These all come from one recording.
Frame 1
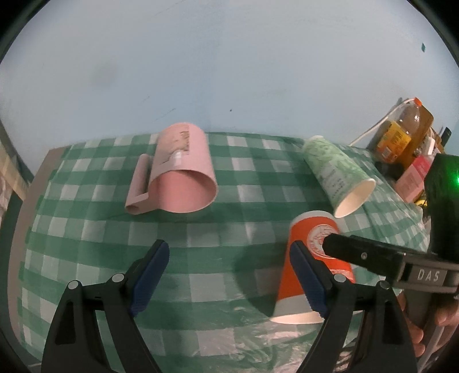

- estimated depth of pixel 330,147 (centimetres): 24.6
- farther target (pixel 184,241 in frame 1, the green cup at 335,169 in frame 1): green cup at 335,169 in frame 1
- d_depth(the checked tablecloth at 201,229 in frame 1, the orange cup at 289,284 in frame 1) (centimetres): 6.9
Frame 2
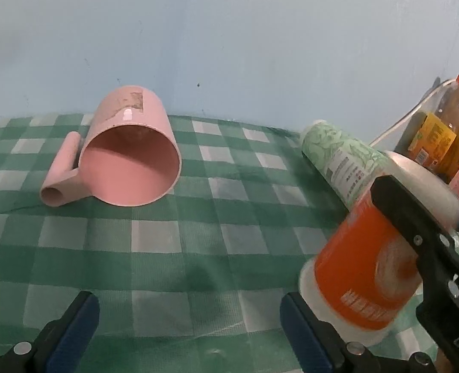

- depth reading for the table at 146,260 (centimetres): 16.6
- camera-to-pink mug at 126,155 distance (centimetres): 23.5
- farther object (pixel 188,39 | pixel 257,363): pixel 188,39
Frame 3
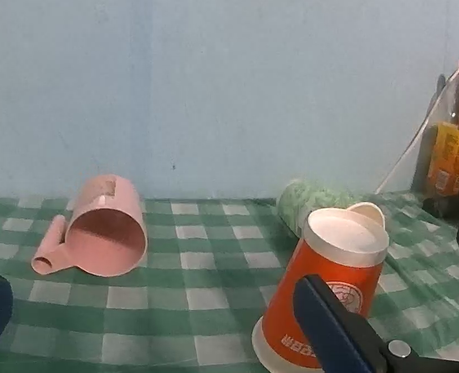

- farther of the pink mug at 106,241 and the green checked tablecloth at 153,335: pink mug
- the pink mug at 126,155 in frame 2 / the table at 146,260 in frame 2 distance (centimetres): 11.4
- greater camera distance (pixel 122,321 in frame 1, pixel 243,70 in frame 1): pixel 243,70 in frame 1
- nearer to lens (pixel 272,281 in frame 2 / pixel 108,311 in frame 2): pixel 108,311 in frame 2
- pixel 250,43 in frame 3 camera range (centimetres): 42.3
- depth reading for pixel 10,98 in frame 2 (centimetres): 23.5
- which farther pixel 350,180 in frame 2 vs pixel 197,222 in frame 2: pixel 350,180 in frame 2
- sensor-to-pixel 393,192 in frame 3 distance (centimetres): 59.3
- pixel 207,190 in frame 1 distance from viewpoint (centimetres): 20.7
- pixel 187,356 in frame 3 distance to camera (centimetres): 22.9
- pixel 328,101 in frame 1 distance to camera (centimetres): 29.4
